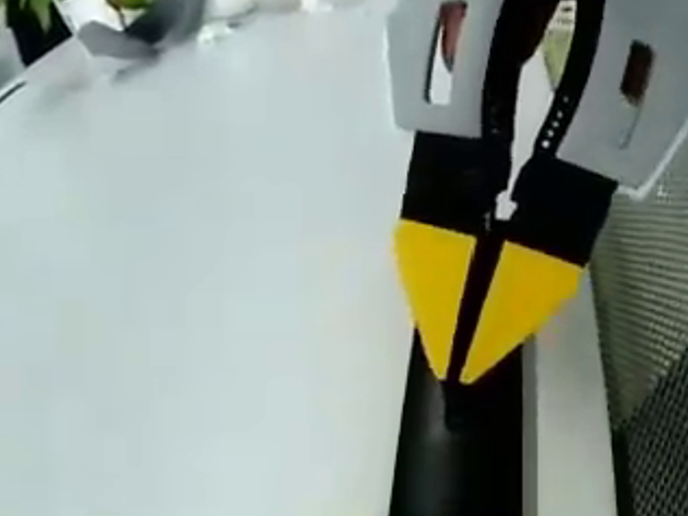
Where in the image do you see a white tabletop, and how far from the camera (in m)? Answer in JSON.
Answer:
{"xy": [109, 373], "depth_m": 0.175}

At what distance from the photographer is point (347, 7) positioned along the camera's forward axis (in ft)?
1.669

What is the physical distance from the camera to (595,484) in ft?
0.358

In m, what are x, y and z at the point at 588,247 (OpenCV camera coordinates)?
(0.054, -0.003, 0.092)

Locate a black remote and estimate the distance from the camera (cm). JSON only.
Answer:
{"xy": [449, 484], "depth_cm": 11.3}

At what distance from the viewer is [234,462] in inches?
5.46

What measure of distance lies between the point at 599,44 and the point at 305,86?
28.3cm

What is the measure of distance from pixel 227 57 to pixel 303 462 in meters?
0.414

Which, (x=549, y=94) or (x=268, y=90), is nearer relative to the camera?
(x=549, y=94)

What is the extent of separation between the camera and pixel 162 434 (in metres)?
0.151

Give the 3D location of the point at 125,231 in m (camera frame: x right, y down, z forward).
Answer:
(-0.127, -0.017, 0.244)

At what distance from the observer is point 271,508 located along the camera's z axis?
0.126 meters

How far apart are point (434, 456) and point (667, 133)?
0.104 meters

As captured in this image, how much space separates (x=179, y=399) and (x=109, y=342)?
5.4cm

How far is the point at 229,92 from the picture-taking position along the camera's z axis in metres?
0.357

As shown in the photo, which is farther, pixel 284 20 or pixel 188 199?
pixel 284 20

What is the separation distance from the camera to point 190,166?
279 millimetres

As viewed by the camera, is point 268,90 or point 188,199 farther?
point 268,90

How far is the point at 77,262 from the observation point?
235 mm
